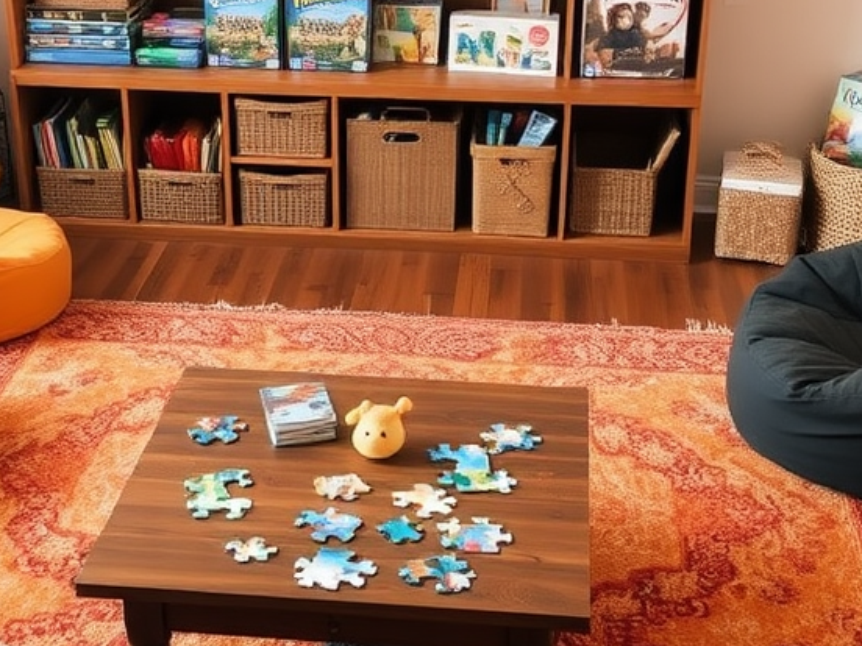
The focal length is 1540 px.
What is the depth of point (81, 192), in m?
4.89
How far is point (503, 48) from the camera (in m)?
4.67
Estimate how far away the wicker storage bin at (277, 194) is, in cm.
478.5
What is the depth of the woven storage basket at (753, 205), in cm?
464.5
